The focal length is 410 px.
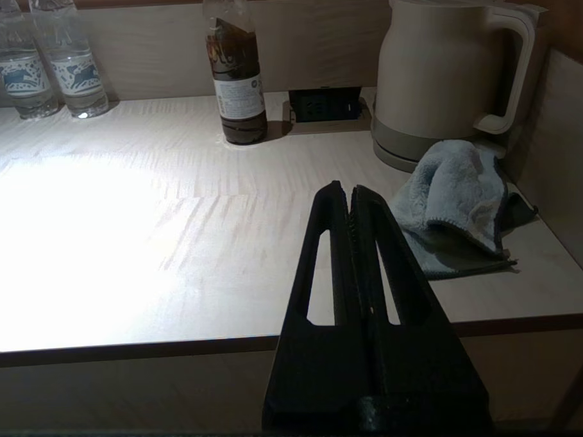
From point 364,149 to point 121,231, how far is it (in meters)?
0.320

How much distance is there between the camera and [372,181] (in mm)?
500

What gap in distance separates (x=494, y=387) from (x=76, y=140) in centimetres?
64.2

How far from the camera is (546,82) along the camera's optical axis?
39.1 centimetres

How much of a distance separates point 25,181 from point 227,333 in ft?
1.290

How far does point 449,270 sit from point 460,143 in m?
0.119

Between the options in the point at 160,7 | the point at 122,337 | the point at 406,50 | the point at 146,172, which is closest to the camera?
the point at 122,337

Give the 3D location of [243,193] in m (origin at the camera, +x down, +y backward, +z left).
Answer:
(-0.030, -0.497, 0.056)

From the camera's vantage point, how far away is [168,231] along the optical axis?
0.451m

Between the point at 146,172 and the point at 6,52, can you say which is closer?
the point at 146,172

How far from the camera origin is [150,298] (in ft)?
1.236

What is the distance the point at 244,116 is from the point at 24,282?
31.9 centimetres

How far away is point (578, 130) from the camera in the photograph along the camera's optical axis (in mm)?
351

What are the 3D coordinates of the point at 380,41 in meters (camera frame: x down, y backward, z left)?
(-0.300, -0.691, -0.151)

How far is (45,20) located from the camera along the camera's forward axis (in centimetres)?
63.3

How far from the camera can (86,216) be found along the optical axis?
19.09 inches

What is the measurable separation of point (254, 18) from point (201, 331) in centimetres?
53.2

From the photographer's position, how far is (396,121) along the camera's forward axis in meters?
0.490

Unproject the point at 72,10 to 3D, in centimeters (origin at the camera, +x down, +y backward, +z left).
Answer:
(-31.3, -63.9, 32.8)

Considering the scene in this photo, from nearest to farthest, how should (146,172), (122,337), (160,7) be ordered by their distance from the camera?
(122,337)
(146,172)
(160,7)

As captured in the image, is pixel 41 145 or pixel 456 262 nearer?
pixel 456 262

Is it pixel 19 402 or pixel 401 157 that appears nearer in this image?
pixel 19 402

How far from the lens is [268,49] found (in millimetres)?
704
